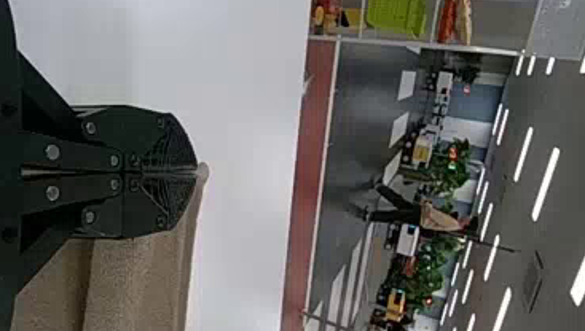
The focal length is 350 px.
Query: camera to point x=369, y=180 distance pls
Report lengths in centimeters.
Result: Looks like 549 cm.
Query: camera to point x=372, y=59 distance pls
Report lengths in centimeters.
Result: Looks like 420 cm.
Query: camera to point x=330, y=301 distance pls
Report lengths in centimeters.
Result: Looks like 484 cm.
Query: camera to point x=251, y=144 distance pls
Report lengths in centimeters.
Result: Looks like 51 cm.
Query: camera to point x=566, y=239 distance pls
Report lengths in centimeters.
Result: Looks like 413 cm.
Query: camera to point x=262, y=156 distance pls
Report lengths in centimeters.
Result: Looks like 54 cm.
